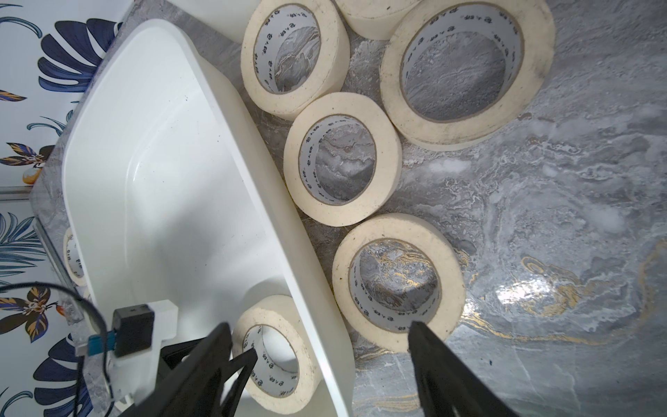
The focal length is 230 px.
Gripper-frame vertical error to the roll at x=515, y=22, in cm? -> up 12.1
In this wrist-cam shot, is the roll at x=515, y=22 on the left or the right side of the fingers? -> right
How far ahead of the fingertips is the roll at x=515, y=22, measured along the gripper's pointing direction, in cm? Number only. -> 13.5
